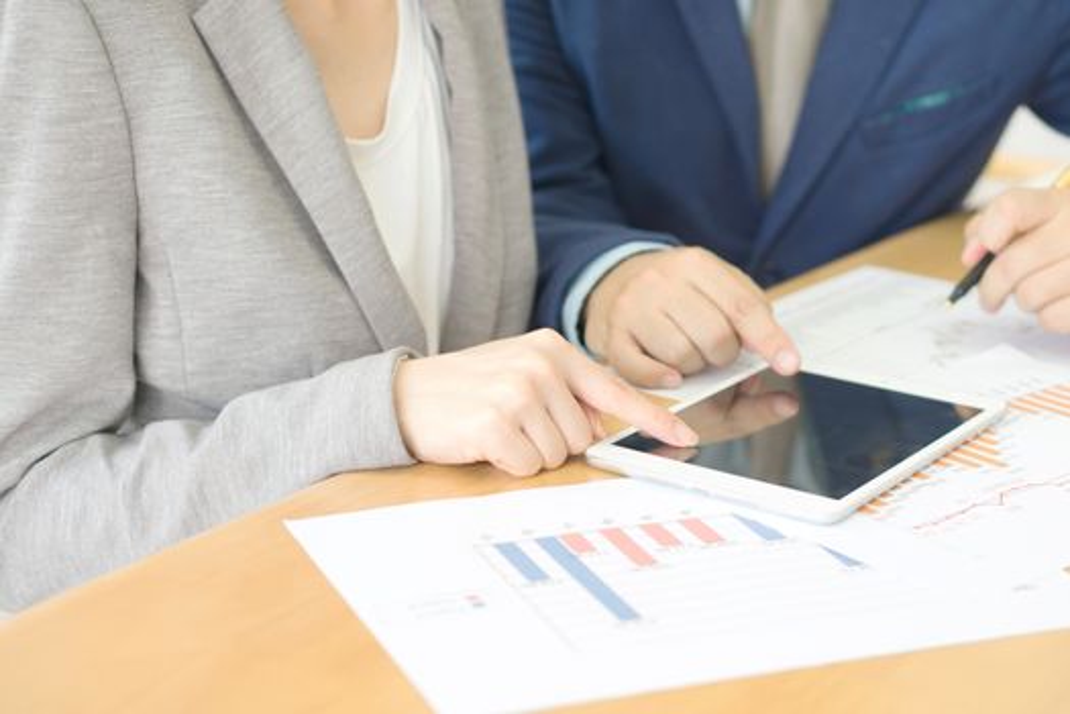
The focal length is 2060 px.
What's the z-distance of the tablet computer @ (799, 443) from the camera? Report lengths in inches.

around 41.1in

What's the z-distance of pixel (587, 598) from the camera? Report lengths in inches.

around 35.3in

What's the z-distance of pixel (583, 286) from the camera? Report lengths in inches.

around 51.7in

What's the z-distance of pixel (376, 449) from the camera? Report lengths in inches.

around 40.5in

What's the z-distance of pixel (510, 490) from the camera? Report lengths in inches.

around 39.8in

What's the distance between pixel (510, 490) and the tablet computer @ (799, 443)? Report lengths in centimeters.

around 15.1cm

